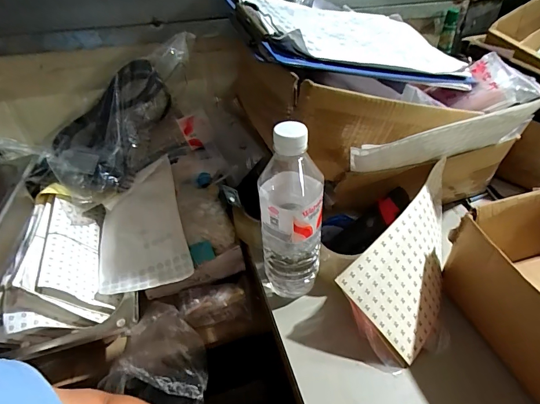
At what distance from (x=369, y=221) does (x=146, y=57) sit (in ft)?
1.360

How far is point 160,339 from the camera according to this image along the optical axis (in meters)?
0.461

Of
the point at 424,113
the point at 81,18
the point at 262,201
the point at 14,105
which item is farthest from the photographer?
the point at 14,105

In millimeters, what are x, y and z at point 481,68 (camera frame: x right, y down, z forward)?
(298, -189, 489)

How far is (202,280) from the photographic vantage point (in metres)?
0.525

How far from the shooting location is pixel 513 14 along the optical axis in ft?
2.045

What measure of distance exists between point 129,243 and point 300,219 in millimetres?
294

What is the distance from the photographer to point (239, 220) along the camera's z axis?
52.7cm

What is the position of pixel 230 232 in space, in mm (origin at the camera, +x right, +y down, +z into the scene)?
(-57, 46, 530)

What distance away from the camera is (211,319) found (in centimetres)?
50.2

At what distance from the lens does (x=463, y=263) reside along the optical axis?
0.394 meters

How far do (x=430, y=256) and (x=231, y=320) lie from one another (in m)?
0.282

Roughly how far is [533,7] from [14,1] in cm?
84.3

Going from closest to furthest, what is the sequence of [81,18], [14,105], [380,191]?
[380,191], [81,18], [14,105]

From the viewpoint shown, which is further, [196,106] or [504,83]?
[196,106]

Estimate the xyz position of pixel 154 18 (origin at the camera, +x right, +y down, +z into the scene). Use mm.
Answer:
(-171, -274, 548)

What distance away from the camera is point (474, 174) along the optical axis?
20.91 inches

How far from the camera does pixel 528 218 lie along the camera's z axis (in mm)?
424

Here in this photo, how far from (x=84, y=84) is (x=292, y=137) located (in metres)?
0.421

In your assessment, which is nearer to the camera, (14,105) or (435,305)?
(435,305)

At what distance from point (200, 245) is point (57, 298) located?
178 millimetres

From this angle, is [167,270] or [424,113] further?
[167,270]

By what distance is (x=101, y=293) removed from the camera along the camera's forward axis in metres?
0.476
